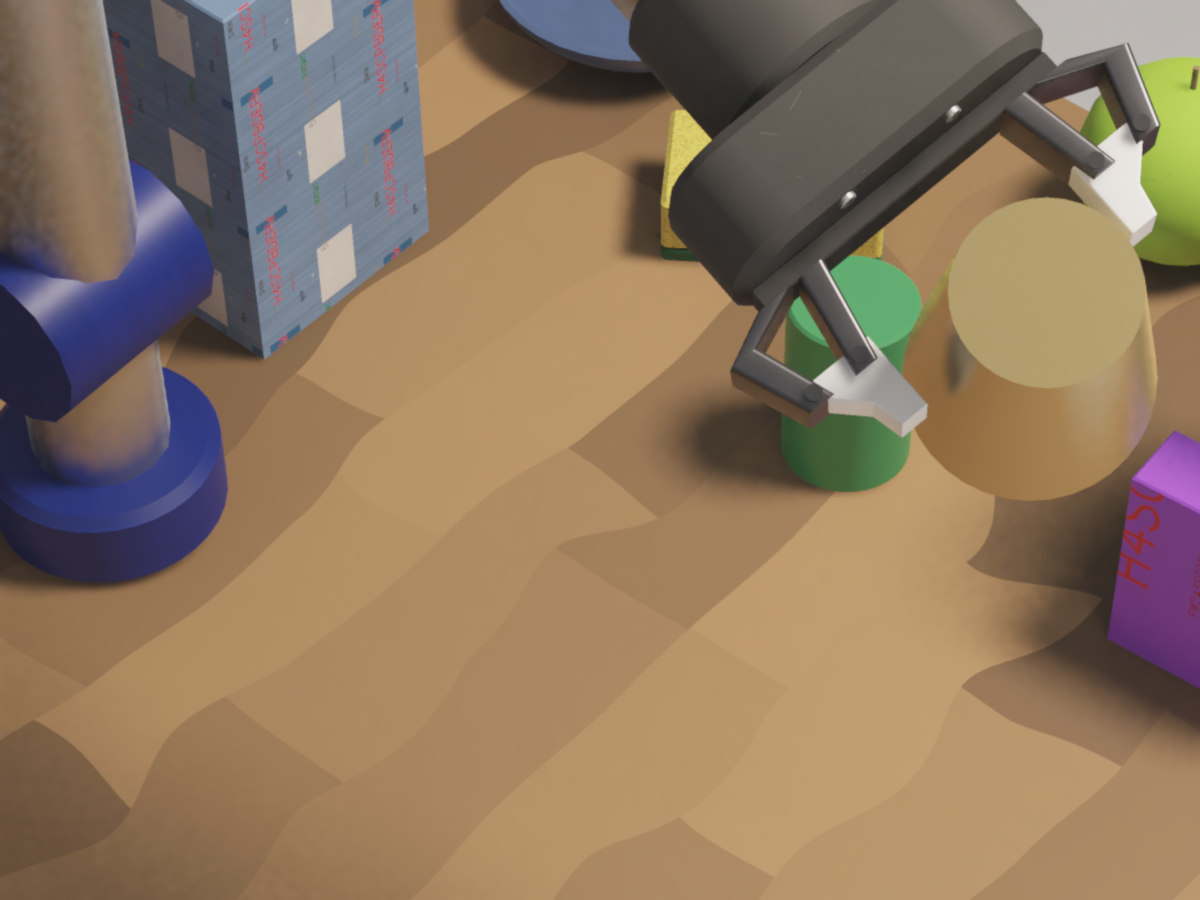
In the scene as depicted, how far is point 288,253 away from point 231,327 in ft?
0.144

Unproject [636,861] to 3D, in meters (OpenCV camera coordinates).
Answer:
(0.012, 0.137, 1.142)

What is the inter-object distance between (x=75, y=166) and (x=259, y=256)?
16.7 centimetres

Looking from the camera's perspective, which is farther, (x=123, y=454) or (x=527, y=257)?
(x=527, y=257)

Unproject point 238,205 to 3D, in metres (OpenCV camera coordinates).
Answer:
(-0.131, -0.089, 1.245)

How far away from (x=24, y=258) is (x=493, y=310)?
238 millimetres

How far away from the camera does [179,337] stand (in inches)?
51.57

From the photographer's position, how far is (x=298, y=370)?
1.297 m

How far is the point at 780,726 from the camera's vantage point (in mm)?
1180

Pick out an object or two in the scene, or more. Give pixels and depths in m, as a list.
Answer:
- cup (1035,353): 0.814 m

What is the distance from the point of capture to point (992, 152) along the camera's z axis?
1.374m

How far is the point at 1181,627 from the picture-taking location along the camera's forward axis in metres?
1.173

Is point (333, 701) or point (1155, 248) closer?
point (333, 701)

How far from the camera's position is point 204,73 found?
1.206 metres

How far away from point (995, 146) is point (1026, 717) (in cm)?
29.0

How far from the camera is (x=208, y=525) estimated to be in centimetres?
123.3

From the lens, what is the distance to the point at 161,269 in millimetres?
1157
